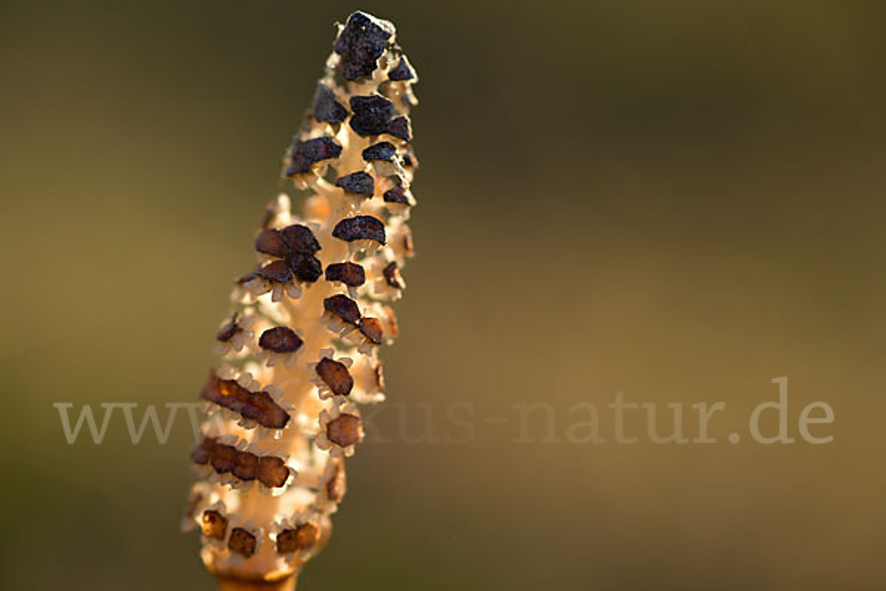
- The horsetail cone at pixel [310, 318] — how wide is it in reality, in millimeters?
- It's about 8 mm across.
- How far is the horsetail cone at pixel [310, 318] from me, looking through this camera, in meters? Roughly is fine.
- Maybe 0.07 m.
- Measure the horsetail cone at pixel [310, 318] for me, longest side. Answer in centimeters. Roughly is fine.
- About 3 cm.
